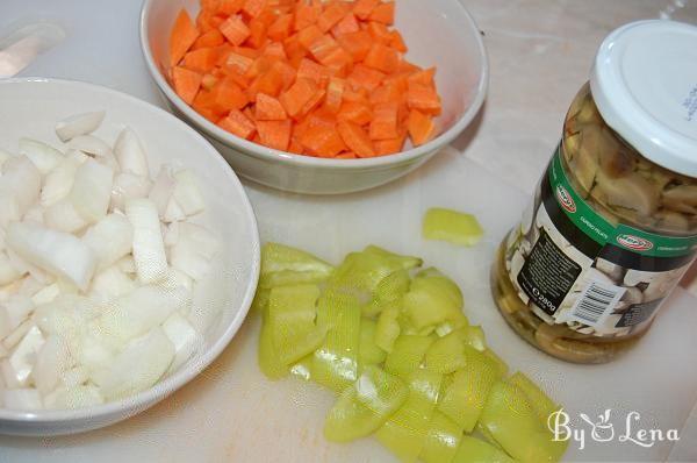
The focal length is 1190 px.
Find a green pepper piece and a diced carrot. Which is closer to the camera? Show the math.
Green pepper piece: at (337, 340), depth ≈ 44.2 cm
Diced carrot: at (181, 36), depth ≈ 50.9 cm
Depths: 44.2 < 50.9
Closer: green pepper piece
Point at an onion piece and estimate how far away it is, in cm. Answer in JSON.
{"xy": [54, 251], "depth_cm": 40.7}
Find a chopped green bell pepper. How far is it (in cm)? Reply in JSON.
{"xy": [365, 405], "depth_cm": 43.2}
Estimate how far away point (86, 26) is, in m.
0.541
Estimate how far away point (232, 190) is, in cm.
44.6
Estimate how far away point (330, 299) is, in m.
0.450
